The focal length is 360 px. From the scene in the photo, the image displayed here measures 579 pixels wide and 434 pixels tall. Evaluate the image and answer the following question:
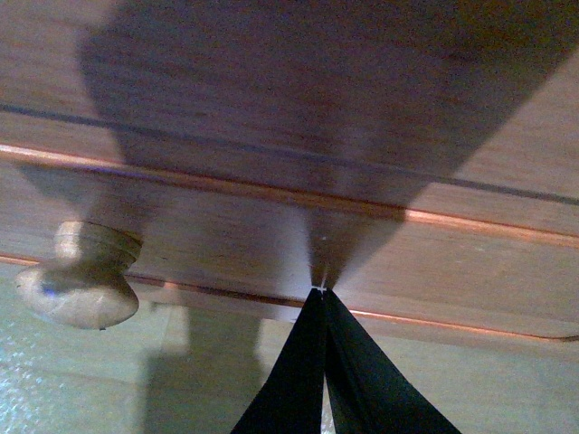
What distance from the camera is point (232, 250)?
0.088 m

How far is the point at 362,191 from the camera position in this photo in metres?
0.063

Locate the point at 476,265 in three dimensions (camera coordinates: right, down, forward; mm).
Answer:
(41, 10, 79)

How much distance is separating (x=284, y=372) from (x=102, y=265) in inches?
1.87

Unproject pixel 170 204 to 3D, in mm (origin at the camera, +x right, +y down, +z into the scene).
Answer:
(-22, -3, 67)

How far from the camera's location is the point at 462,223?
2.63 inches

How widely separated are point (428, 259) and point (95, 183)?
0.069 m

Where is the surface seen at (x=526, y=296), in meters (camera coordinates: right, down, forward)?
(0.062, 0.020, 0.093)

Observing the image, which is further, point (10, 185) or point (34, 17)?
point (10, 185)

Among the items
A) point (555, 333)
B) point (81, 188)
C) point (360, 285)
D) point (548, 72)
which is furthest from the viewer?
point (555, 333)

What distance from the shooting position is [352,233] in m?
0.073

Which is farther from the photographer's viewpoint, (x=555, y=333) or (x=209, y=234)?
(x=555, y=333)

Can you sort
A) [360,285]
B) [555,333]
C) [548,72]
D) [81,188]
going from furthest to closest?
[555,333], [360,285], [81,188], [548,72]

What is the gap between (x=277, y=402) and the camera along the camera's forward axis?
61 millimetres

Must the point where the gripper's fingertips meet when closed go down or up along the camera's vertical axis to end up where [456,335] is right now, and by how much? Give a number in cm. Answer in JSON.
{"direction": "down", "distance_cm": 2.6}

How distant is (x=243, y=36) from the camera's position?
0.146ft

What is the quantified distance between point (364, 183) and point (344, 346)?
0.114 feet

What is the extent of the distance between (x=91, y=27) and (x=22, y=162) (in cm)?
3.0

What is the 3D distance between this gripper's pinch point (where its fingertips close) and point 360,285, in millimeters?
13

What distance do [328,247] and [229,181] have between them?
0.029 metres

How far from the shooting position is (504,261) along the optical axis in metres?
0.076

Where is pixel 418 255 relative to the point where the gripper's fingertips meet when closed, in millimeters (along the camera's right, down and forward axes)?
(20, -15, -22)

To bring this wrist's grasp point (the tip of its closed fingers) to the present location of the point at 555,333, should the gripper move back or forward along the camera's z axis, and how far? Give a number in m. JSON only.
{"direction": "forward", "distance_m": 0.034}

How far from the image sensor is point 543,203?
0.061 m

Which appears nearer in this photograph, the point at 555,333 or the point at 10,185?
the point at 10,185

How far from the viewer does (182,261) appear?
0.328ft

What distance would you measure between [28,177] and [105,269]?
0.084 ft
